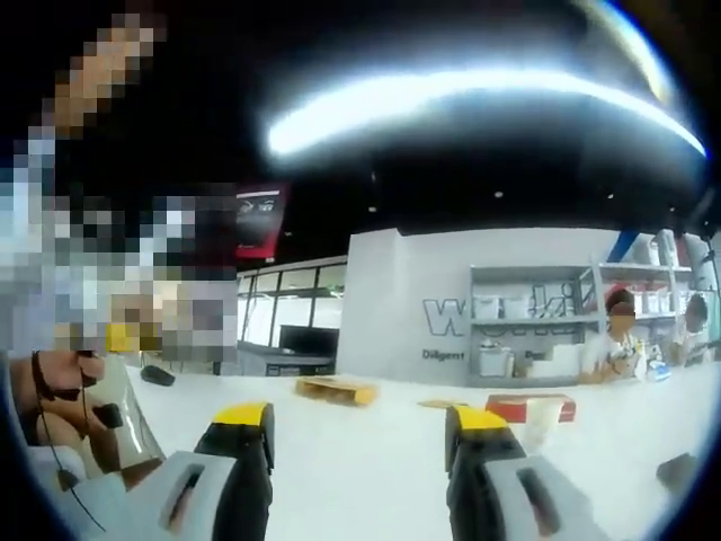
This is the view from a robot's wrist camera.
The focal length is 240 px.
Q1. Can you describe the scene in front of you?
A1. I'm looking across a white table in a bright room with a dark ceiling, with a few small items on the tabletop and my two gripper fingers in the foreground. Behind the table are people, shelves holding white containers, and a white wall with large lettering. Part of the left side of the view is pixelated.

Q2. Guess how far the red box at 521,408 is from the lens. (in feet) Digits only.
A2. 1.5

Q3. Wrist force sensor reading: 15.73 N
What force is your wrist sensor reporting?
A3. My wrist sensor is reporting a force of 15.73 N.

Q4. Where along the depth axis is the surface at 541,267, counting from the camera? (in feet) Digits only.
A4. 6.4

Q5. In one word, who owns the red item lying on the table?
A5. Unknown

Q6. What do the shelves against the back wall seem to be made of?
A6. They seem to be made of metal.

